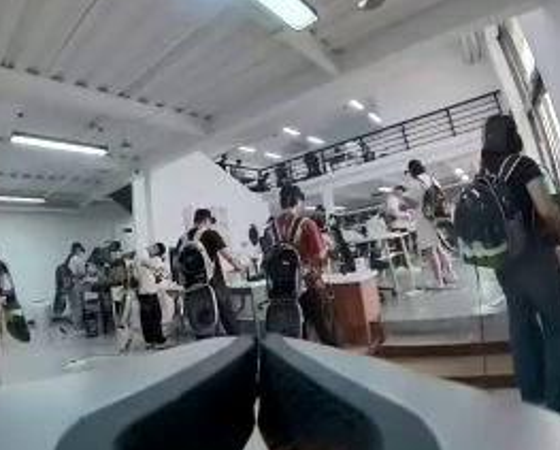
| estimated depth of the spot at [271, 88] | 3.33 meters |
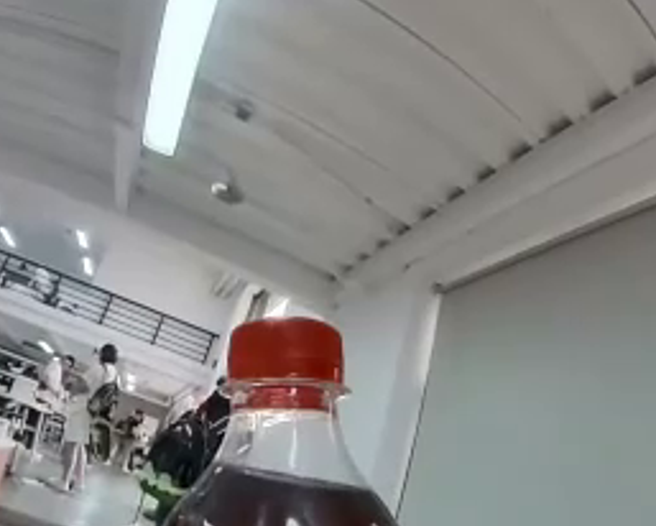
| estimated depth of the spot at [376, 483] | 1.86 meters |
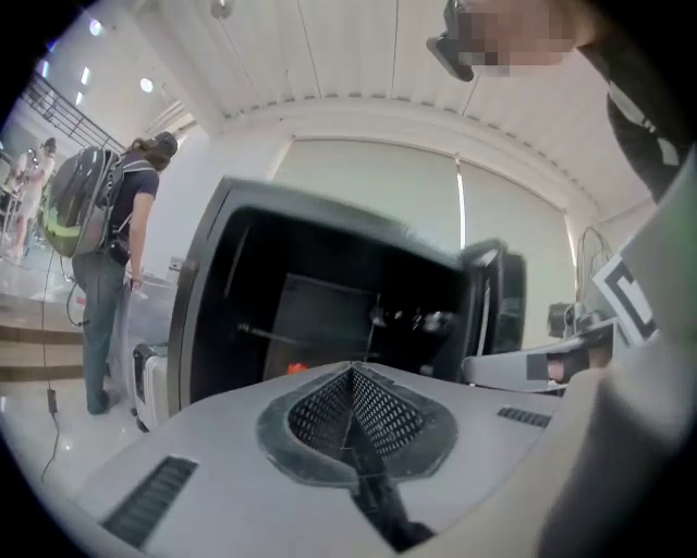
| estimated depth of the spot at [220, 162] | 1.19 meters |
